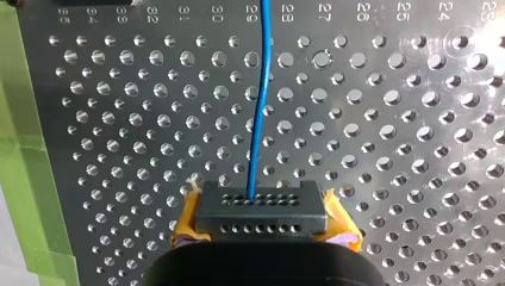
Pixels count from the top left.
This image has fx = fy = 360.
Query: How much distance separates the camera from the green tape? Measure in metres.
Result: 0.28 m
